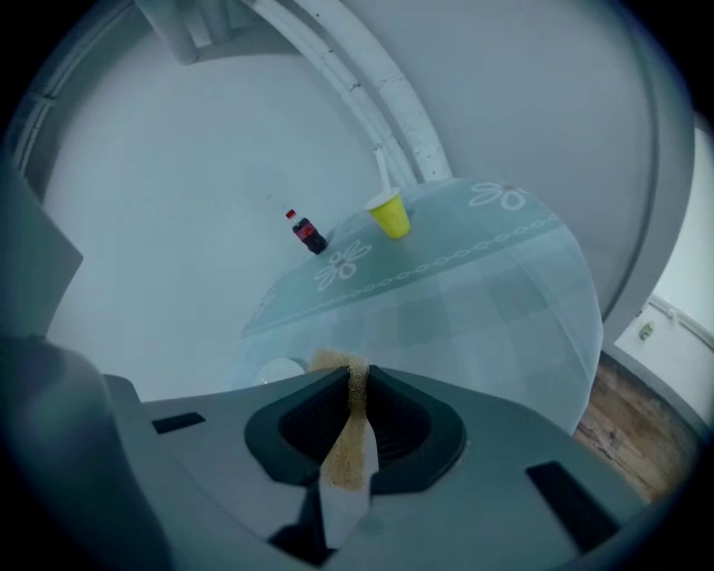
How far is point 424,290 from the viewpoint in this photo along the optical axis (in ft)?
0.63

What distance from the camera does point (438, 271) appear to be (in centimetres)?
19.7

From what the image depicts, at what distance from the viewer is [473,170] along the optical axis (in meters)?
0.46

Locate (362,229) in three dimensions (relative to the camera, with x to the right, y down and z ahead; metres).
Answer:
(0.010, -0.158, 0.463)

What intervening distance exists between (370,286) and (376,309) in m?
0.05

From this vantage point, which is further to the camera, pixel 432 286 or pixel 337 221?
pixel 337 221

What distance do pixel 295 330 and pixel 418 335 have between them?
9.10 inches

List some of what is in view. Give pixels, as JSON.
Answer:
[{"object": "soft tan sponge", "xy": [346, 435]}]

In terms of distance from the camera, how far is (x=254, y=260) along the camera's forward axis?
773mm

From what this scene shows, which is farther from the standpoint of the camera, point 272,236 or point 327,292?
point 272,236

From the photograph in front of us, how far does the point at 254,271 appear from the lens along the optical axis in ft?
2.60

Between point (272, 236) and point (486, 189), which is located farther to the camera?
point (272, 236)

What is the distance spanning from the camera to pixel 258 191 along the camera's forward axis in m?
0.66

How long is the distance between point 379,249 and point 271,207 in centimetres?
66.8

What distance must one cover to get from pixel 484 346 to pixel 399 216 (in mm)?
239

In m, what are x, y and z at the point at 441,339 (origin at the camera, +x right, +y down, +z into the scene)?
(0.075, 0.049, 0.140)

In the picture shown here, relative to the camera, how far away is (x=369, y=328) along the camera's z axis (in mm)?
201

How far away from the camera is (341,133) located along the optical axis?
2.187 ft
